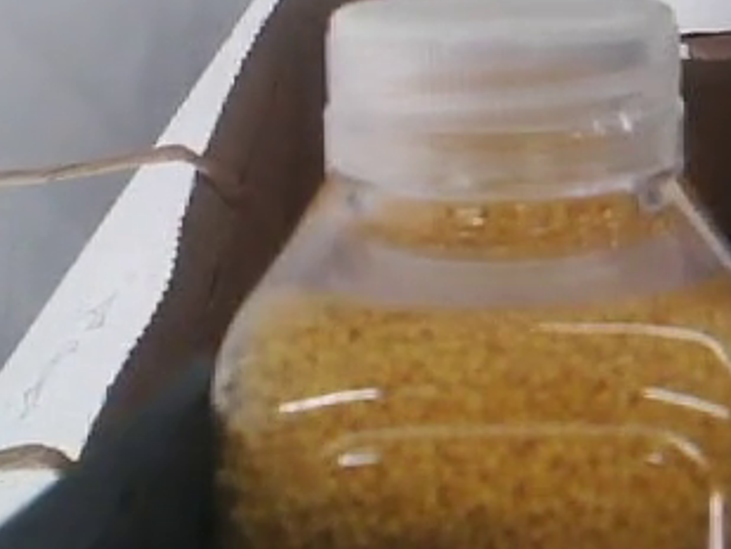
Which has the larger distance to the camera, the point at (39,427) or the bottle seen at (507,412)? the point at (39,427)
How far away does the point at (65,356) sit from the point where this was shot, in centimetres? 65.8 centimetres
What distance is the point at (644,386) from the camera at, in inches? 3.5 inches
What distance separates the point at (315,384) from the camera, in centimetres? 9.4 centimetres
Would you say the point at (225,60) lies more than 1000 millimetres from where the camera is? no
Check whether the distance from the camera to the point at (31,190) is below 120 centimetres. yes
